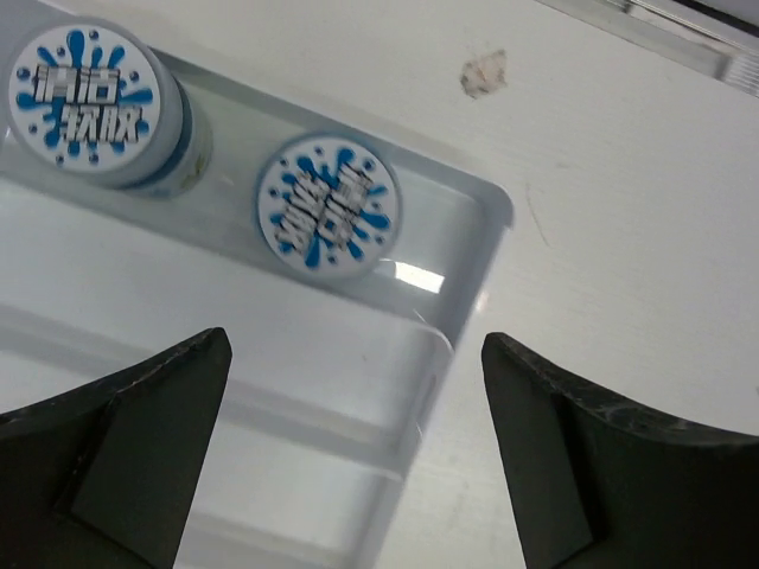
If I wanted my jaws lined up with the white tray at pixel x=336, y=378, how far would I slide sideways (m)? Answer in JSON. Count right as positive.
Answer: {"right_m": -0.015}
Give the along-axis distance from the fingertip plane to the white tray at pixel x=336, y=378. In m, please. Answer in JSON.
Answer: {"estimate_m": 0.048}
